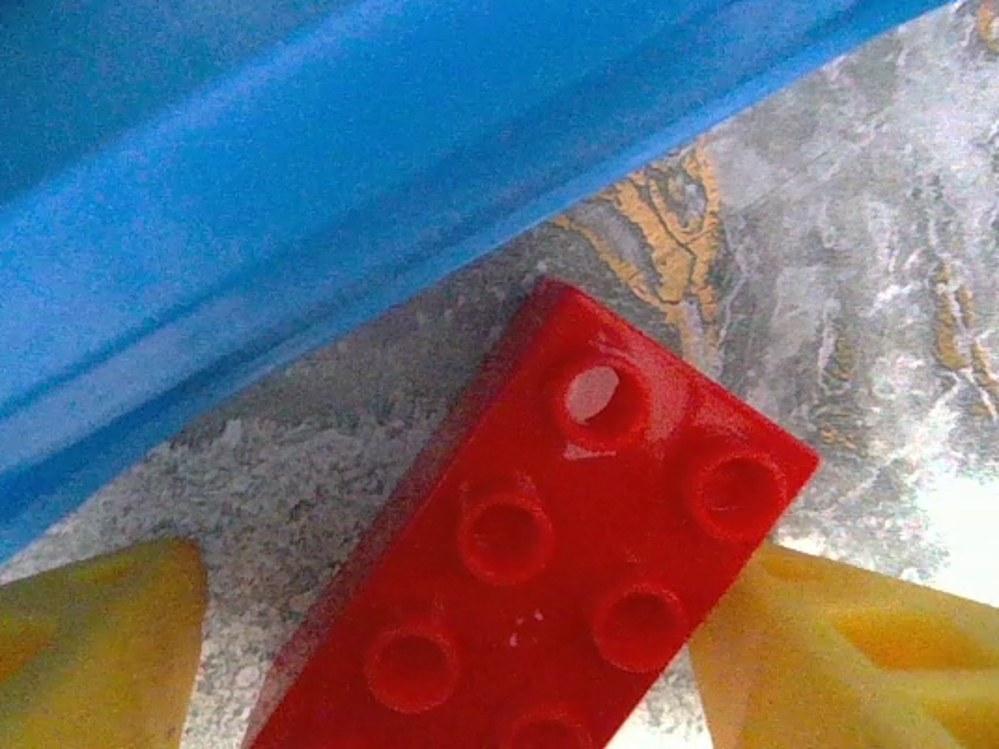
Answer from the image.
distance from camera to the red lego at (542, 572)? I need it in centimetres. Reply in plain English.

Seen from the camera, the red lego at (542, 572) lies at a depth of 7.3 cm.

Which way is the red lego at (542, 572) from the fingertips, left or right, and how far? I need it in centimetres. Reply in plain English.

The side offset from the fingertips to the red lego at (542, 572) works out to 1.0 cm right.

